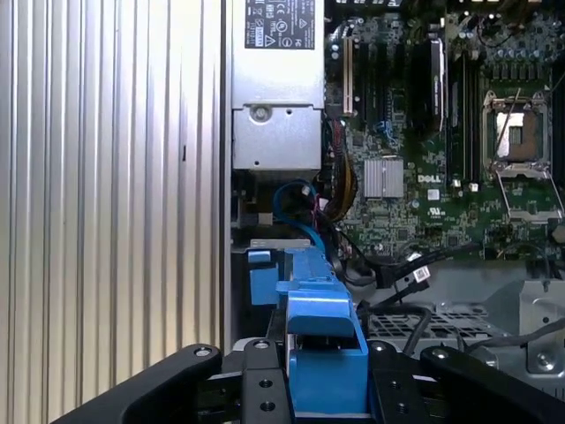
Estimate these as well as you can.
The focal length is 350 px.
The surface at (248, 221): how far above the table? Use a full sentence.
The surface at (248, 221) is 138 mm above the table.
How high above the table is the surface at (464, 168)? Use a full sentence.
The surface at (464, 168) is 39 mm above the table.
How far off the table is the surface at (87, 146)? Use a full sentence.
Relative to the table, the height of the surface at (87, 146) is 0 mm.
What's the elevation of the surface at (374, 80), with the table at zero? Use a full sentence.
The surface at (374, 80) is 24 mm above the table.
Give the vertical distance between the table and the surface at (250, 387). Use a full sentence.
Measured up from the table, the surface at (250, 387) is at 320 mm.
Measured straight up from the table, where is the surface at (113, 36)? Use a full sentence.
Relative to the table, the height of the surface at (113, 36) is 0 mm.
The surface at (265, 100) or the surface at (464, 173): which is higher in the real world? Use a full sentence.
Of the surface at (265, 100) and the surface at (464, 173), the surface at (265, 100) is higher.
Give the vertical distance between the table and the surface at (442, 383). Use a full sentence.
Relative to the table, the height of the surface at (442, 383) is 305 mm.
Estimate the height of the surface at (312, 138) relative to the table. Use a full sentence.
Relative to the table, the height of the surface at (312, 138) is 163 mm.
